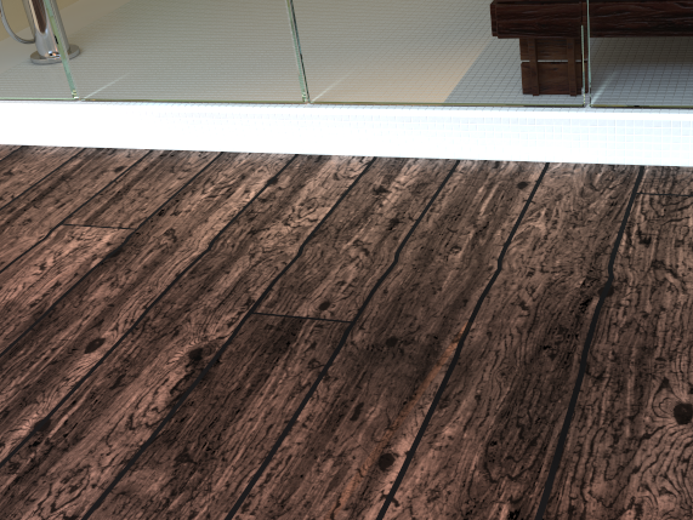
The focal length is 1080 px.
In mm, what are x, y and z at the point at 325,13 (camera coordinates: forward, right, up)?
(2515, -49, 581)

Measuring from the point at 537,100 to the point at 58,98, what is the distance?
1.32 meters

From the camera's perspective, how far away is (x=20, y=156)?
116 inches

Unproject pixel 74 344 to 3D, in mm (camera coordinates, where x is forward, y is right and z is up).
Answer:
(2041, -516, -161)

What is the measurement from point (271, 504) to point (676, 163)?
1.30 m

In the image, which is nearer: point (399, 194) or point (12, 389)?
point (12, 389)

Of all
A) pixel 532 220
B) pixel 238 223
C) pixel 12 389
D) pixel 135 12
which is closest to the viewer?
pixel 12 389

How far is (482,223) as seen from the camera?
2.27 meters

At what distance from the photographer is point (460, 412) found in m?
1.72

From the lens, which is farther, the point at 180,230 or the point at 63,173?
the point at 63,173

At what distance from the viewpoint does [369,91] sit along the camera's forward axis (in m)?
2.59

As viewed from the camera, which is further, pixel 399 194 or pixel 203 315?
pixel 399 194

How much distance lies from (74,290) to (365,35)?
89cm

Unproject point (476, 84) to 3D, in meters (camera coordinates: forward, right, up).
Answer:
(2.48, 0.30, 0.41)

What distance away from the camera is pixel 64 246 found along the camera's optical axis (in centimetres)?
242

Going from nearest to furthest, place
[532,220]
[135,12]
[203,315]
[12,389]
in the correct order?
[12,389]
[203,315]
[532,220]
[135,12]

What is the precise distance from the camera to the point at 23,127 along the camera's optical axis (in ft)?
9.85

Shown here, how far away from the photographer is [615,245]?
2123mm

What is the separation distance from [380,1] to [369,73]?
185 millimetres

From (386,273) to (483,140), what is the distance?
21.9 inches

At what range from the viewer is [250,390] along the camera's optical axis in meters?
1.84

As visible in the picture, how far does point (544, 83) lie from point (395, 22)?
0.37 m

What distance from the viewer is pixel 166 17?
2.67 metres
